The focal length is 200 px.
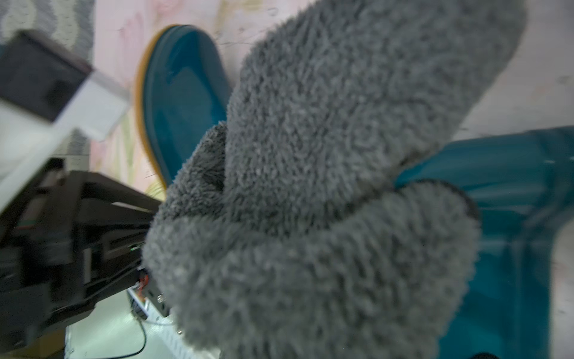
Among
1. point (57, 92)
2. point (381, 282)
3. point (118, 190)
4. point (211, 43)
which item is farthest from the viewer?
point (211, 43)

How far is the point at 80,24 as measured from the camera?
16.11 inches

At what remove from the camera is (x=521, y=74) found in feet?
0.392

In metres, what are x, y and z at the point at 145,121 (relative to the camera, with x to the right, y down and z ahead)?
(-0.112, -0.042, 0.162)

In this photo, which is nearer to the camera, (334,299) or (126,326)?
(334,299)

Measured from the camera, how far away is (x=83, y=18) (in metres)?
0.410

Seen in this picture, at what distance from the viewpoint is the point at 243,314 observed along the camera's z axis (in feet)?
0.188

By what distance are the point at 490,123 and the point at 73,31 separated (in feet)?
2.191

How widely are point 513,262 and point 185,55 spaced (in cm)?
27.0

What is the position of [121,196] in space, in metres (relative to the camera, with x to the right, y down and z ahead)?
(-0.126, 0.014, 0.155)

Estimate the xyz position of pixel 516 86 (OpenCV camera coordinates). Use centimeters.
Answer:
(14.0, -5.1, 12.1)

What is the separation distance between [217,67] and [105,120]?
0.383 feet

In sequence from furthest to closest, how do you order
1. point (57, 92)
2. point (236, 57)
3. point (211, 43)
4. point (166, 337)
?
point (166, 337) > point (236, 57) > point (211, 43) > point (57, 92)

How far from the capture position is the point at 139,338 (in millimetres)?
346

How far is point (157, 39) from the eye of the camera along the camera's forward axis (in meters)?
0.166

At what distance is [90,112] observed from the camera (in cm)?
10.9

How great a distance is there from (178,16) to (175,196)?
0.310 meters

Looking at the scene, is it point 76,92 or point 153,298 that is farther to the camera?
point 153,298

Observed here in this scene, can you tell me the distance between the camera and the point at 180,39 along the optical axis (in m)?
0.171

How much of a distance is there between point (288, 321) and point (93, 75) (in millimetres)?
146

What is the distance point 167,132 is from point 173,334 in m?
0.289

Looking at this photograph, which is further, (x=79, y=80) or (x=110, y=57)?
(x=110, y=57)

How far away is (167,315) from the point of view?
29.6 centimetres
